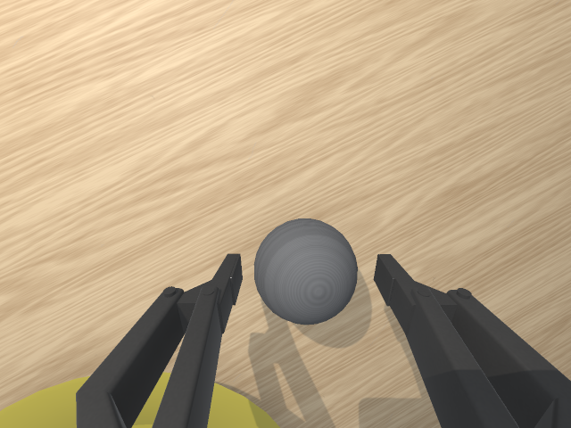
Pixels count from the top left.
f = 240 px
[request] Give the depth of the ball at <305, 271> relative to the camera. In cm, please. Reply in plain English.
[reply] Somewhere near 10.5 cm.
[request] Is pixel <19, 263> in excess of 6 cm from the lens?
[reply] yes
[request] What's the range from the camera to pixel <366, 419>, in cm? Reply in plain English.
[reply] Somewhere near 18.9 cm.
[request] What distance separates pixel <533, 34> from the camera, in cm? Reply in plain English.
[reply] About 16.3 cm from the camera.
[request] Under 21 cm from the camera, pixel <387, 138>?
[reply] yes
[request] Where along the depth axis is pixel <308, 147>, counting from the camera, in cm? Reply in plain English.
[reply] Around 15.2 cm.
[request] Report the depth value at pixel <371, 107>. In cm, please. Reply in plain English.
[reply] Looks like 15.4 cm.
